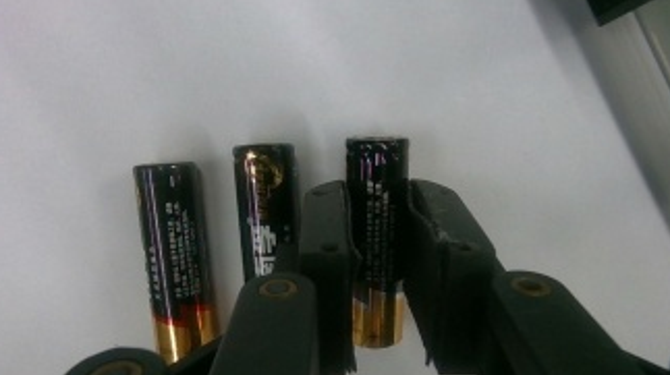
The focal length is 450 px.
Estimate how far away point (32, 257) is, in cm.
12.0
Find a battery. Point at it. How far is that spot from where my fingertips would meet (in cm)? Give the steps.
Where the fingertips would meet: pixel (379, 256), depth: about 11.2 cm
Battery: pixel (169, 183), depth: about 10.2 cm
Forward = object depth - fingertip depth = 10.2 - 11.2 = -1.0 cm
Right of the fingertips: about -4.8 cm
Down from the fingertips: about -1.7 cm
Total distance = sqrt(forward^2 + right^2 + down^2) = sqrt((-1.0)^2 + (-4.8)^2 + (-1.7)^2) = 5.2 cm
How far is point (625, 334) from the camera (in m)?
0.12
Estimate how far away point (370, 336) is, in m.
0.10
